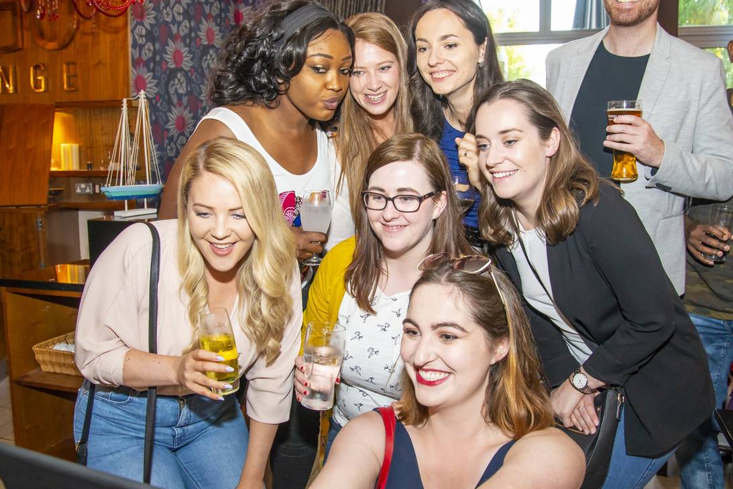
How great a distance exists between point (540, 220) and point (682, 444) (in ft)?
4.84

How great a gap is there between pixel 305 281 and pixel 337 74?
78cm

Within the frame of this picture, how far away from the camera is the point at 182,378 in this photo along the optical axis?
5.48ft

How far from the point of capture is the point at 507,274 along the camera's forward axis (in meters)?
1.93

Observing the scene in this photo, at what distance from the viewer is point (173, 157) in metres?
6.03

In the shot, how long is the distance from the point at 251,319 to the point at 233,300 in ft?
0.27

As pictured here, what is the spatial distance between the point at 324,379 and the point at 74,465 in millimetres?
793

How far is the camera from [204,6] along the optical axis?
6437 mm

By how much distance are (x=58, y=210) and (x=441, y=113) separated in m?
4.32

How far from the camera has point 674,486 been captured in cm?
332

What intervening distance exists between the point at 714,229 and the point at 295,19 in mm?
1723

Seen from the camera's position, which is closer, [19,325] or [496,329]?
[496,329]

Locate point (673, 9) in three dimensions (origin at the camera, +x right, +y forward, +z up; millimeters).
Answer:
(3371, 7161, 2581)

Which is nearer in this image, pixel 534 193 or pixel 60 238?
pixel 534 193

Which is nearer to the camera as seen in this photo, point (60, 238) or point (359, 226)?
point (359, 226)

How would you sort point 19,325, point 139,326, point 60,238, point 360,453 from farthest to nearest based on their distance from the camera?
point 60,238, point 19,325, point 139,326, point 360,453

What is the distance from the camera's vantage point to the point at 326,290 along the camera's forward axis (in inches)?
82.5

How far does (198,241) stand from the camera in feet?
6.01

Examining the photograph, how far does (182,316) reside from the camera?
1.86 m

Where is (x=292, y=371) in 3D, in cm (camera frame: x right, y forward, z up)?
(-23, 207, -40)

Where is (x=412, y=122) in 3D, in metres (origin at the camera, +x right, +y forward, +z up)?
(0.17, 2.51, 0.47)

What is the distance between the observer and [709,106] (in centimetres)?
212

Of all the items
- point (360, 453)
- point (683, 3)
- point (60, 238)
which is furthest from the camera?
point (683, 3)
